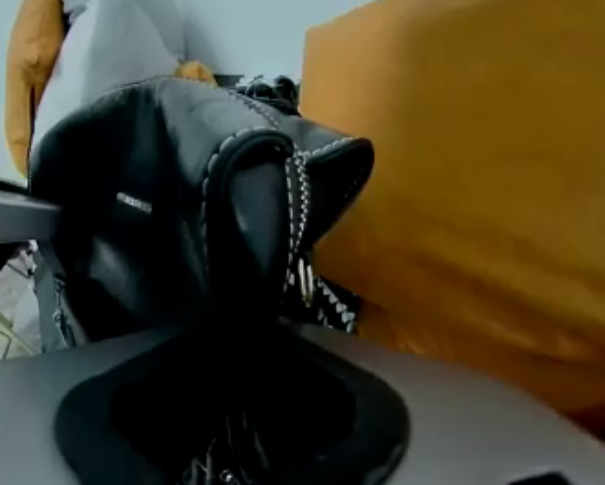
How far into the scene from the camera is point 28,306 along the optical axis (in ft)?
2.62

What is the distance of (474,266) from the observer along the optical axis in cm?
22.3

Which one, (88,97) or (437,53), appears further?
(88,97)

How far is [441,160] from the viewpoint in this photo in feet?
0.75

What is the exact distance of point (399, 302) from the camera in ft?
0.97

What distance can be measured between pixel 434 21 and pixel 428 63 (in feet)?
0.16

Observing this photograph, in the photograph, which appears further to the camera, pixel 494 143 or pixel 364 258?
pixel 364 258

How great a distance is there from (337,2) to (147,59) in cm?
34.6

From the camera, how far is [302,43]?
41.8cm

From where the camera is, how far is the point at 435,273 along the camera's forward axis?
0.813 feet

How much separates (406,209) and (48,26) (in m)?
0.62

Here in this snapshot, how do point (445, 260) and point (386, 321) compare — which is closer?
point (445, 260)

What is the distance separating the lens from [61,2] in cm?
26.4

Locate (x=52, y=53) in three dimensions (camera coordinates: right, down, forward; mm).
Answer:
(-405, -296, 265)

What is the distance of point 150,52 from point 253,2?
0.754ft

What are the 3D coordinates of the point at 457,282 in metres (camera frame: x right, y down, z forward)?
(0.134, 0.038, 0.237)

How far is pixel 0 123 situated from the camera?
0.54 metres
